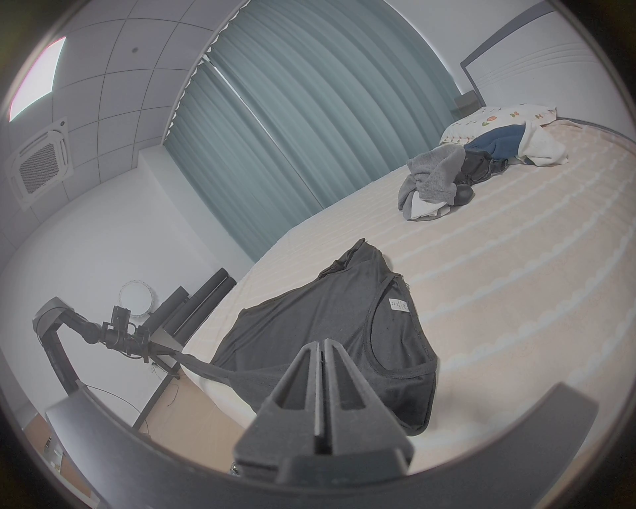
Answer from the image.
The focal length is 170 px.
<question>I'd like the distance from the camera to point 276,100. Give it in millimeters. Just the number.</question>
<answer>1289</answer>
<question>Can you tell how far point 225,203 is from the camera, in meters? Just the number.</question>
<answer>2.253</answer>
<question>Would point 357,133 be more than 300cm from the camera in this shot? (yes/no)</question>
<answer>no</answer>
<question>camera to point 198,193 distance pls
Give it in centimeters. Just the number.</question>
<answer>228.9</answer>
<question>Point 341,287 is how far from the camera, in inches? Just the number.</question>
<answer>15.2</answer>
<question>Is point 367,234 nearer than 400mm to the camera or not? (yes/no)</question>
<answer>no</answer>
